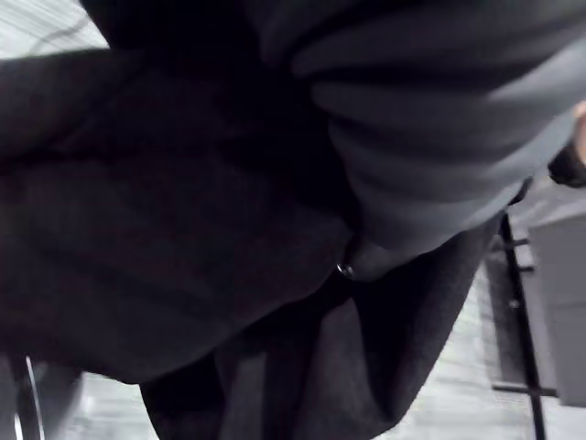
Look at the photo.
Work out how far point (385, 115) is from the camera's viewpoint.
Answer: About 5.4 centimetres from the camera.
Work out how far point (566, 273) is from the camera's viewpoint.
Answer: About 108.9 centimetres from the camera.
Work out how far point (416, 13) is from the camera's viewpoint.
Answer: About 4.1 centimetres from the camera.
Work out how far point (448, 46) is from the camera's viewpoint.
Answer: About 4.2 centimetres from the camera.
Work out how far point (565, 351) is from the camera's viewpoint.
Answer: About 101.6 centimetres from the camera.
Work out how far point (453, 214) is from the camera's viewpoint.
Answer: About 6.4 centimetres from the camera.
